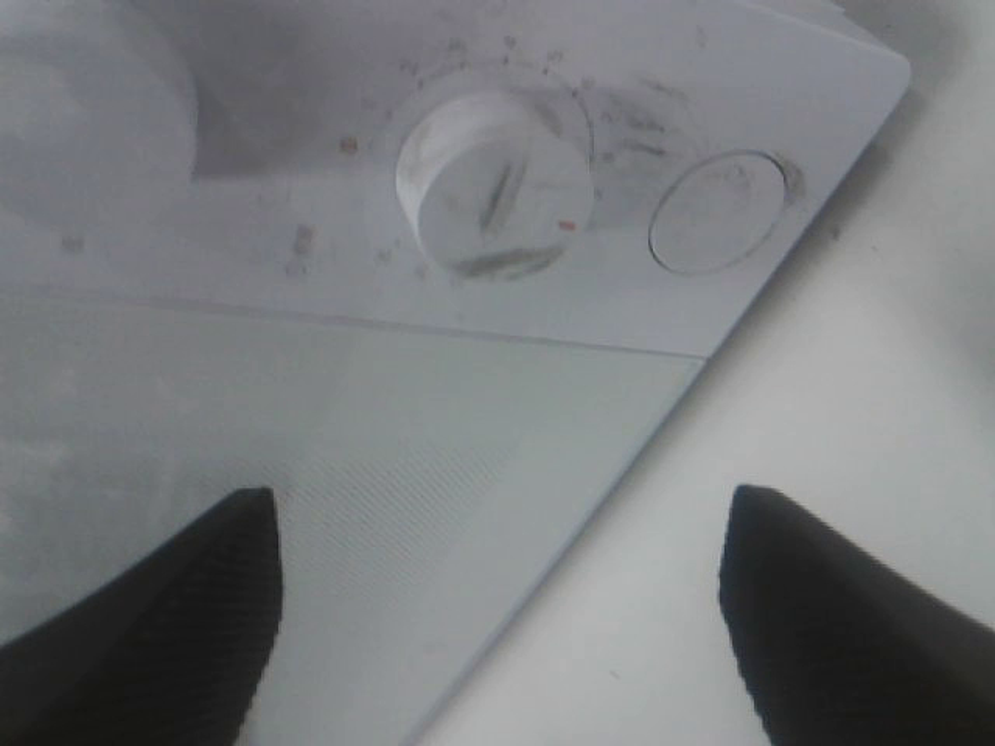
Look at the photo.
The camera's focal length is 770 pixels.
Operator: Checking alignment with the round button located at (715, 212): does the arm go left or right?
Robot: right
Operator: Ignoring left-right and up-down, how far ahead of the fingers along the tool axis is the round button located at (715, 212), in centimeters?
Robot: 8.2 centimeters
